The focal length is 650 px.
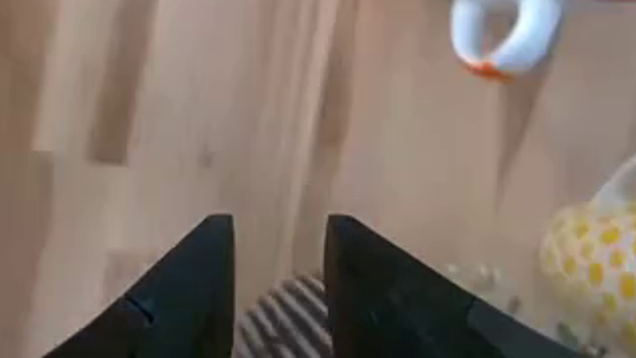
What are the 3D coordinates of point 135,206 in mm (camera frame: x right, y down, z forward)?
(-87, 13, 304)

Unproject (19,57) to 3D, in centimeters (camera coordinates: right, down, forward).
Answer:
(-13.6, -5.5, 28.0)

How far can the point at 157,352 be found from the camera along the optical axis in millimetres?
62

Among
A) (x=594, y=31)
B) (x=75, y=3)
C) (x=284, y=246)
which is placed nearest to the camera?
(x=75, y=3)

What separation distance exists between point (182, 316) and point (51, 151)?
0.25 meters

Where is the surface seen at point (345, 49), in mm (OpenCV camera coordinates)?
(13, -65, 326)

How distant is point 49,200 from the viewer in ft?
0.96

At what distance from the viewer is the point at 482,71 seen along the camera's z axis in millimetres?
286

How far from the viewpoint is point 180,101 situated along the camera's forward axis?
30.4 centimetres

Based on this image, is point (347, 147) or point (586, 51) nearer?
point (347, 147)

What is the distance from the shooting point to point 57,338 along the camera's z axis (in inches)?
11.85

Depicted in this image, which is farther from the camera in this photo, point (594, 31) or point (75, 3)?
point (594, 31)

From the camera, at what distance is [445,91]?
345 mm

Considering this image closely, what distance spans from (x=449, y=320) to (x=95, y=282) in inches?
10.30

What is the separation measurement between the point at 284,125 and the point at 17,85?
12.8cm

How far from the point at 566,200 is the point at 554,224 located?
16mm

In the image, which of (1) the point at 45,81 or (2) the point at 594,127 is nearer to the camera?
(1) the point at 45,81

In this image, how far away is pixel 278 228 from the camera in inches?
12.87

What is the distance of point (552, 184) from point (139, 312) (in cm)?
33.3

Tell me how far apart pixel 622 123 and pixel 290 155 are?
187mm

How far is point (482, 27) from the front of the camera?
308 mm

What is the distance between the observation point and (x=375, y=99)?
0.33 meters

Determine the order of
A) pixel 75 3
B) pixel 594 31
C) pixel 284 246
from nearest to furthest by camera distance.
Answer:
pixel 75 3, pixel 284 246, pixel 594 31
